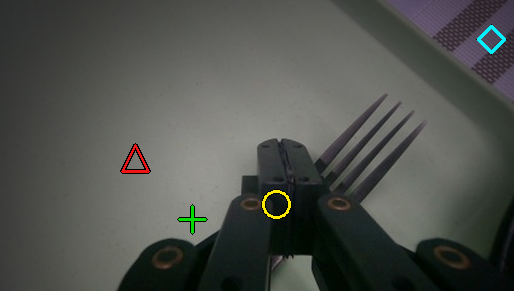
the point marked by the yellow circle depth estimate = 7.7 cm
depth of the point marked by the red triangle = 11.9 cm
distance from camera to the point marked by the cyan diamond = 12.6 cm
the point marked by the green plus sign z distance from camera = 11.2 cm
